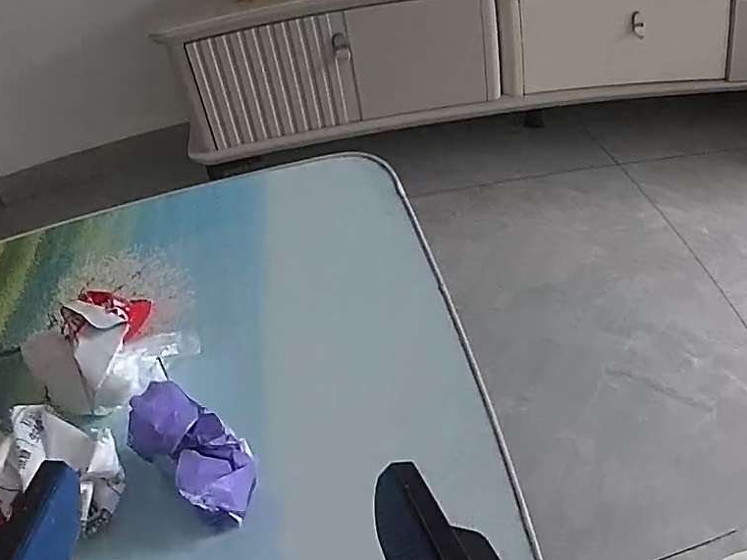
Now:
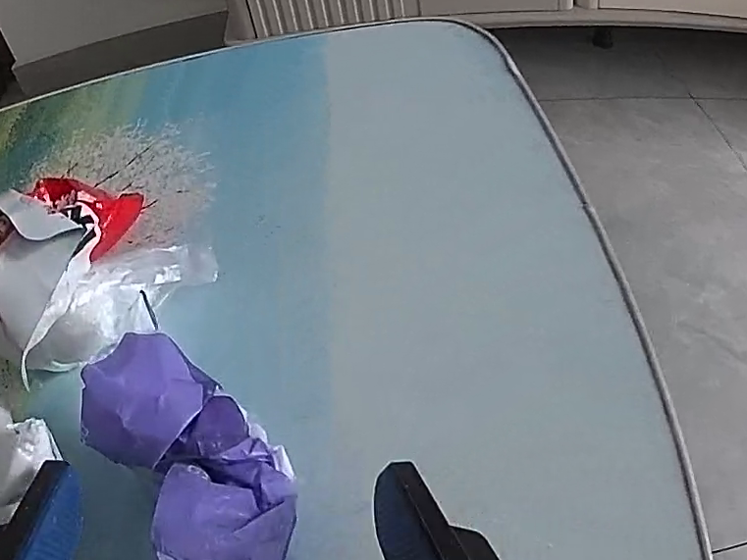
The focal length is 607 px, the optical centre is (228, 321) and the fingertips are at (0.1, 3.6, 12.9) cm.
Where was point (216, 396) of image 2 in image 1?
[205, 413]
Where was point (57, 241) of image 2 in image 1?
[114, 329]
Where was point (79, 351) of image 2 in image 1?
[117, 398]
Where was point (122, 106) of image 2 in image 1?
[121, 234]
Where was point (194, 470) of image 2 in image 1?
[195, 453]
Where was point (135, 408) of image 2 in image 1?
[163, 419]
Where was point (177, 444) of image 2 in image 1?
[185, 438]
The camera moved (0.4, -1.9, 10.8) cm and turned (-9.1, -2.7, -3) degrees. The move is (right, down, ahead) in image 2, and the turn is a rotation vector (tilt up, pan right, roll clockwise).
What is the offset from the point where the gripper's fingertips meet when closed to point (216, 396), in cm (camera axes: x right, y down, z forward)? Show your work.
In image 1: (205, 413)
Lens distortion: small
Corrected for the turn = (205, 413) rotated by (9.1, 2.7, 3) degrees = (232, 315)
Parallax in y = 315 - 396 = -81 px
Pixels from centre = 315 - 321 = -6 px
Depth = (focal length * move down - pixels from centre * move ahead) / parallax = (607 * (-1.9) - (-6) * 10.8) / (-81) = (-1153.3 - (-64.8)) / (-81) = -1088.5 / (-81) = 13.4 cm
Right of the camera = (x - centre x) * depth / focal length = (216 - 228) * 13.4 / 607 = -0.3 cm
Down from the camera = (y - centre y) * depth / focal length = (396 - 321) * 13.4 / 607 = 1.7 cm
Offset = (right, down, depth) - fingertips = (-0.3, 1.7, 13.4) - (0.1, 3.6, 12.9) = (-0.4, -1.9, 0.5) cm
Between the fingers? maybe
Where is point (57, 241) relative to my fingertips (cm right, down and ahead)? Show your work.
In image 1: (114, 329)
Lens distortion: small
Corrected for the turn = (114, 329) rotated by (9.1, 2.7, 3) degrees = (145, 227)
Parallax in x = 145 - 57 = 88 px
Pixels from centre = 145 - 228 = -83 px
Depth = (focal length * move right - pixels from centre * move ahead) / parallax = (607 * 0.4 - (-83) * 10.8) / 88 = (242.8 - (-896.4)) / 88 = 1139.2 / 88 = 12.9 cm
Right of the camera: about -3.8 cm
Down from the camera: about -1.8 cm
Offset = (right, down, depth) - fingertips = (-3.8, -1.8, 12.9) - (0.1, 3.6, 12.9) = (-3.9, -5.4, 0.0) cm
Between the fingers? no
